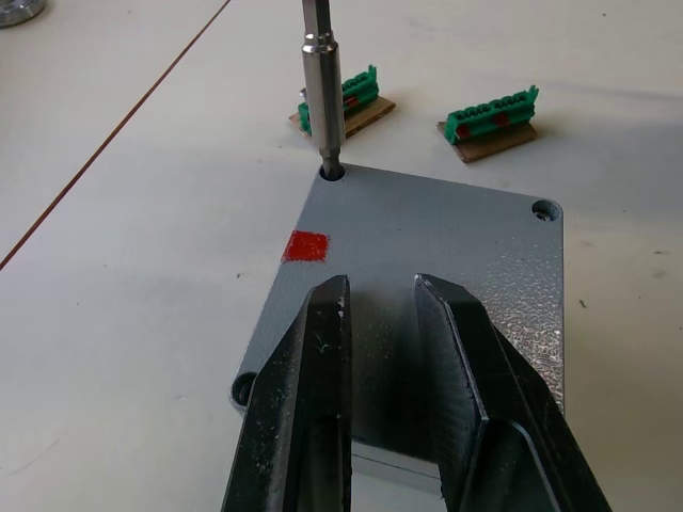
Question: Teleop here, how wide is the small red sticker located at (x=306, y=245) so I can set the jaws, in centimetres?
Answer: approximately 1.1 centimetres

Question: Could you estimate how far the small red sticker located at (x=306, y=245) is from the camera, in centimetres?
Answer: approximately 11.3 centimetres

